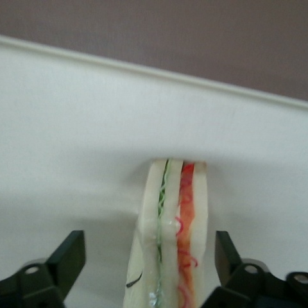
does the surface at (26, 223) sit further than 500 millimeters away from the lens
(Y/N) N.
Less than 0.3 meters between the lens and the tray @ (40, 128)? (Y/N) Y.
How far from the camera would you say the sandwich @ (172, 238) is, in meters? Around 0.165 meters.
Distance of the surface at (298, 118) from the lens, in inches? Roughly 8.5 inches from the viewpoint.
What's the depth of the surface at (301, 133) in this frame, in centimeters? 21.8 centimeters.
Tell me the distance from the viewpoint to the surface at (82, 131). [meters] I'd estimate 0.217 meters.
